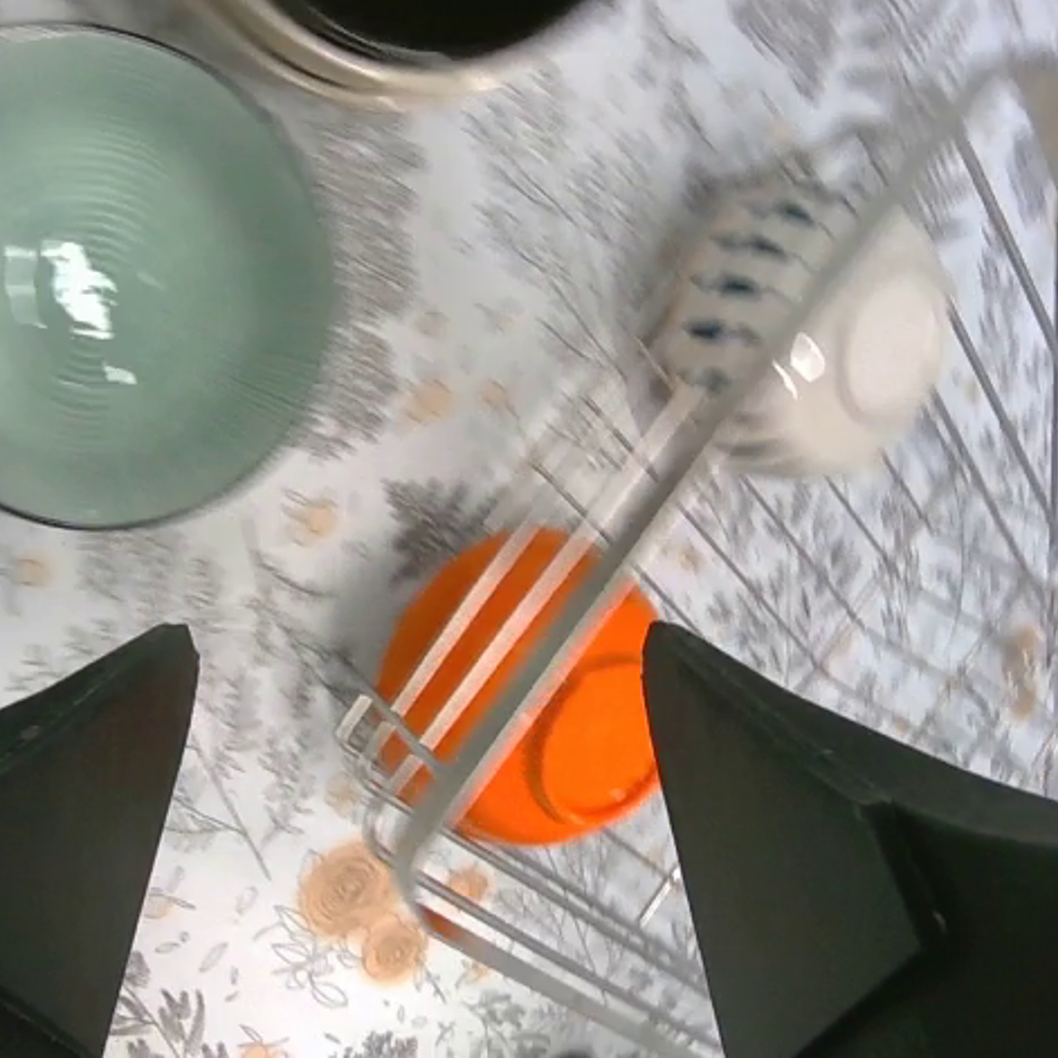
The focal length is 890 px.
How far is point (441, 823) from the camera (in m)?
0.215
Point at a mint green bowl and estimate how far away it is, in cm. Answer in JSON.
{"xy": [81, 277], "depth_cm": 23.0}
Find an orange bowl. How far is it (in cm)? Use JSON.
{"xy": [576, 771], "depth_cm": 27.8}
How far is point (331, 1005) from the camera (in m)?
0.359
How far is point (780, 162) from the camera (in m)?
0.361
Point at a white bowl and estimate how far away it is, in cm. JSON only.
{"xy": [856, 378], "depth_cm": 29.6}
